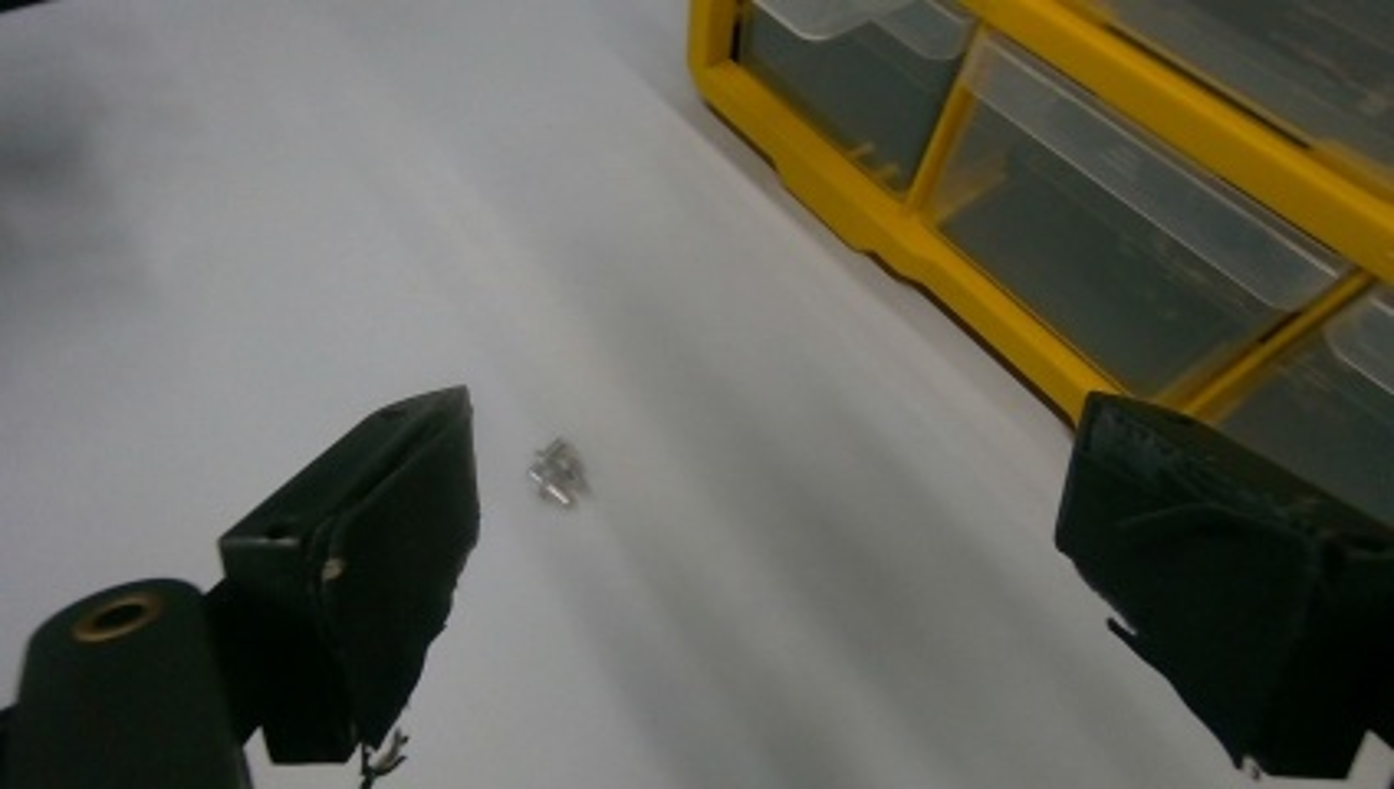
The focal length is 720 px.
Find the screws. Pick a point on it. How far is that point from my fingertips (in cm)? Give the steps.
Where the fingertips would meet: at (752, 435), depth: about 11.2 cm
Screws: at (557, 475), depth: about 25.0 cm
Forward = object depth - fingertip depth = 25.0 - 11.2 = 13.8 cm
Right of the fingertips: about -5.7 cm
Down from the fingertips: about 2.2 cm
Total distance = sqrt(forward^2 + right^2 + down^2) = sqrt(13.8^2 + (-5.7)^2 + 2.2^2) = 15.1 cm
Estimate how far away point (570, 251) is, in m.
0.30
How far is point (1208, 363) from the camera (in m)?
0.22
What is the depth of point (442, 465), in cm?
8.1
